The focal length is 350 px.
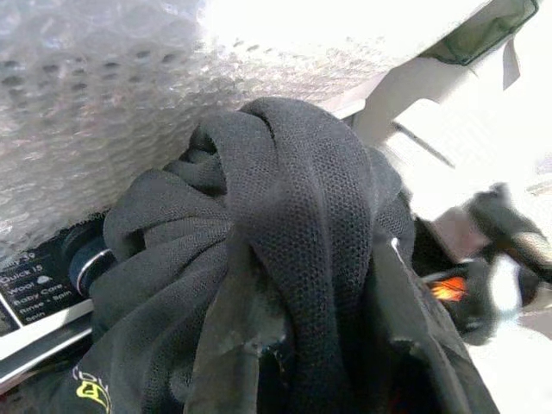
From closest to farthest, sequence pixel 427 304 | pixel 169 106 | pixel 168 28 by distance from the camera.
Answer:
pixel 427 304 → pixel 168 28 → pixel 169 106

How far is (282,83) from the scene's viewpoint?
6.44 inches

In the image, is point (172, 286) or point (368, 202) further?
point (172, 286)

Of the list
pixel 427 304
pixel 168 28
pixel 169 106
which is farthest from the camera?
pixel 169 106

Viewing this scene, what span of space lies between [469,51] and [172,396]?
0.481 m

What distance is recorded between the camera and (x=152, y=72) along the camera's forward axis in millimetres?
98

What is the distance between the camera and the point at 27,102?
8.5cm

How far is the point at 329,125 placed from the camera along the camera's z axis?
0.259 ft

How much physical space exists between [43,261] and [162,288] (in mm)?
161

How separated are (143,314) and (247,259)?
0.203ft

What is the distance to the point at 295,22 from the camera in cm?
12.2

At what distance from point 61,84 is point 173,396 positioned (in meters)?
0.085

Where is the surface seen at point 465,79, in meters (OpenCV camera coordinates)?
(0.234, -0.159, 0.439)

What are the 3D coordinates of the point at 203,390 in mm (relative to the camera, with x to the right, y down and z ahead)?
(-12, 28, 54)

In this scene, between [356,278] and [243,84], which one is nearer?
[356,278]

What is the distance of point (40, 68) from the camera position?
78mm

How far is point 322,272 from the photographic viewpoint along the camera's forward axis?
0.060 m

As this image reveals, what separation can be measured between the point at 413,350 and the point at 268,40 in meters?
0.107

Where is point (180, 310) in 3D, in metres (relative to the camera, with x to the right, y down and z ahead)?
(-0.029, 0.031, 0.105)

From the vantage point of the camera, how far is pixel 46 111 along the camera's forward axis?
0.091 meters

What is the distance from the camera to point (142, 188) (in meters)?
0.130

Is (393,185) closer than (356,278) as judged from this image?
No

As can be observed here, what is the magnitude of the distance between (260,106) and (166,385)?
0.079 metres
